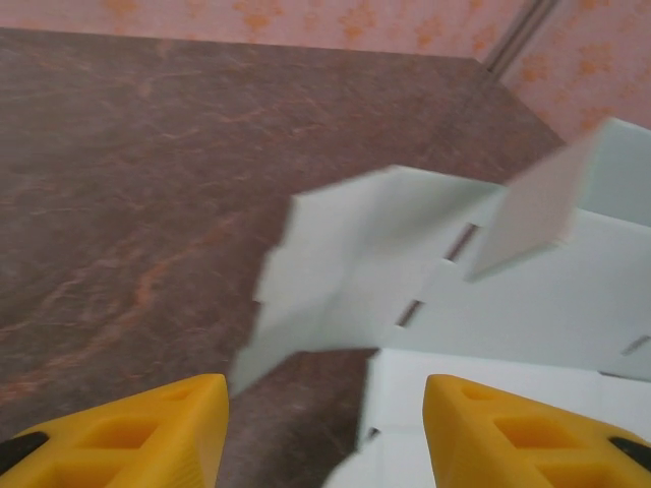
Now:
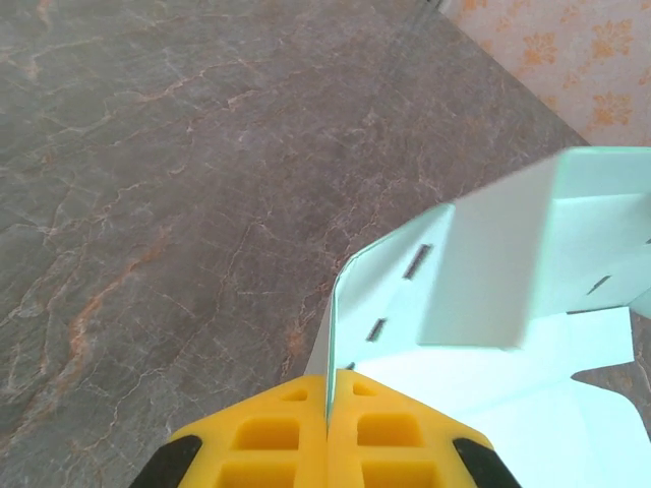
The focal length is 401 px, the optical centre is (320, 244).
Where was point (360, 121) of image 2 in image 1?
[410, 162]
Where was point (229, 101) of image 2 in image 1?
[294, 130]
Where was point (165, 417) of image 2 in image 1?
[198, 368]
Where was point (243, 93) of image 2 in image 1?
[308, 126]
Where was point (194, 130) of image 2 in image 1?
[262, 149]
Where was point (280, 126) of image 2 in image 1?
[335, 156]
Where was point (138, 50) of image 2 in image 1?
[228, 83]
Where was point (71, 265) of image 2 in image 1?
[147, 235]
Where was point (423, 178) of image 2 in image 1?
hidden
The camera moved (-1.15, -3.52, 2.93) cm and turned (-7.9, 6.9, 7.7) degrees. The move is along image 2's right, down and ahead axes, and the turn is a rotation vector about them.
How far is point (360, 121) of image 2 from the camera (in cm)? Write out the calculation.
Same point in image 1: (410, 162)
Lens distortion: small
Corrected for the turn = (410, 162) rotated by (7.9, -6.9, -7.7) degrees = (347, 96)
Shift in y = 96 - 121 = -25 px
Pixels from centre = 96 - 244 = -148 px
Depth = (focal length * move down - pixels from centre * move ahead) / shift = (401 * (-3.52) - (-148) * 2.93) / (-25) = (-1411.52 - (-433.64)) / (-25) = -977.88 / (-25) = 39.1 cm
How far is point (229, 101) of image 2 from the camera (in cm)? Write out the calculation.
Same point in image 1: (294, 130)
Lens distortion: small
Corrected for the turn = (294, 130) rotated by (7.9, -6.9, -7.7) degrees = (222, 73)
Shift in y = 73 - 101 = -28 px
Pixels from centre = 73 - 244 = -171 px
Depth = (focal length * move down - pixels from centre * move ahead) / shift = (401 * (-3.52) - (-171) * 2.93) / (-28) = (-1411.52 - (-501.03)) / (-28) = -910.49 / (-28) = 32.5 cm
